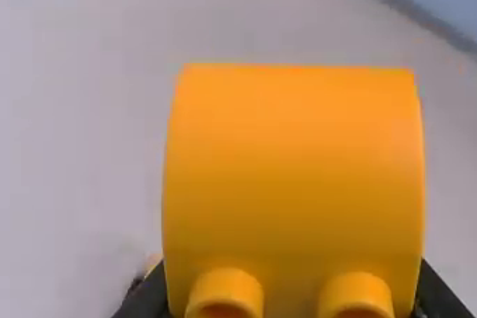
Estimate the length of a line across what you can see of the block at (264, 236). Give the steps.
Actual span ~ 3.0 cm
Endpoints: (162, 236), (424, 236)
Span in the image = 424 - 162 = 262 px
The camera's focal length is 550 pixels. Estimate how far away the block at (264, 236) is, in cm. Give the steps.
Depth = focal length * actual span / span in the image = 550 * 3.0 / 262 = 6.3 cm
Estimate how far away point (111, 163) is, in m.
0.281
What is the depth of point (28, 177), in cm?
25.9
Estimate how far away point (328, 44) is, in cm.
41.2
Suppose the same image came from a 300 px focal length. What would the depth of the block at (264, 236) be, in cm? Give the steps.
Depth = focal length * actual span / span in the image = 300 * 3.0 / 262 = 3.4 cm
